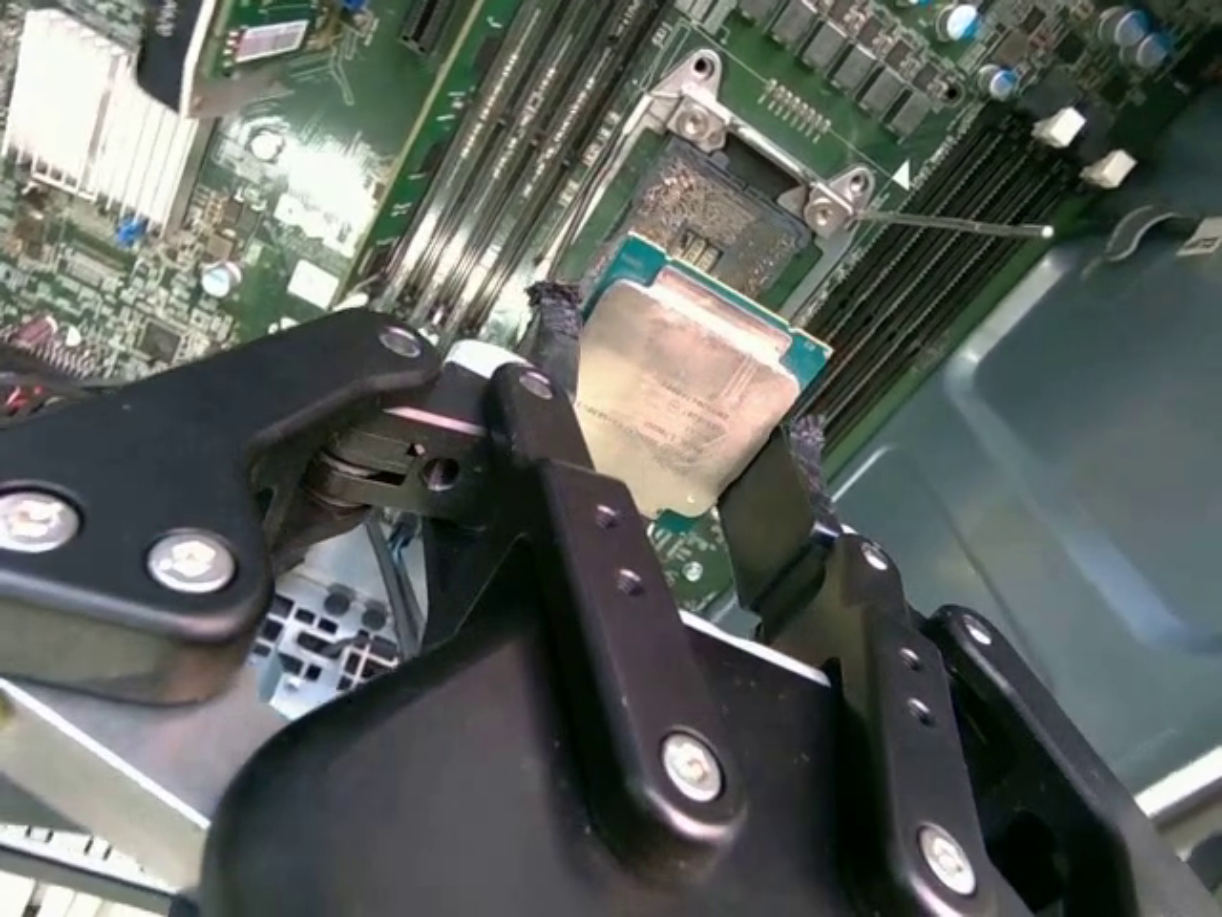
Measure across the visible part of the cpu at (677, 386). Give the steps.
Physical size ≈ 4.4 cm
Endpoints: (582, 316), (761, 447)
Size in pixels = √((761 − 582)² + (447 − 316)²) = 222 px
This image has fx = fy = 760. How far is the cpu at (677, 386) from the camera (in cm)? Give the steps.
Distance = focal length × physical size / size in pixels = 760 × 4.4 / 222 = 15.1 cm
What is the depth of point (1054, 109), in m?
0.194
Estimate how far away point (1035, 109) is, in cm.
19.2
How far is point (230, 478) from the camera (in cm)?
7.0
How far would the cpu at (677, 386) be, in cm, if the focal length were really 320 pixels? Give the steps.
Distance = focal length × physical size / size in pixels = 320 × 4.4 / 222 = 6.3 cm
